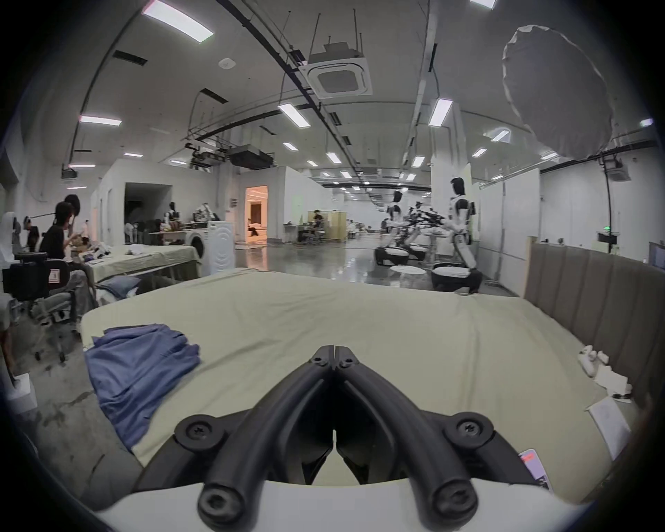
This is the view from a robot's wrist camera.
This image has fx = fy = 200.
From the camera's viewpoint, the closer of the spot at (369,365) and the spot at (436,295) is the spot at (369,365).
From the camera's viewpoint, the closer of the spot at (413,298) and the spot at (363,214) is the spot at (413,298).
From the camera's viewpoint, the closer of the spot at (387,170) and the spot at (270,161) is the spot at (270,161).
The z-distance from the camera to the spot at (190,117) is 461 cm.
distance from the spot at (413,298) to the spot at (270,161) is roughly 795 cm
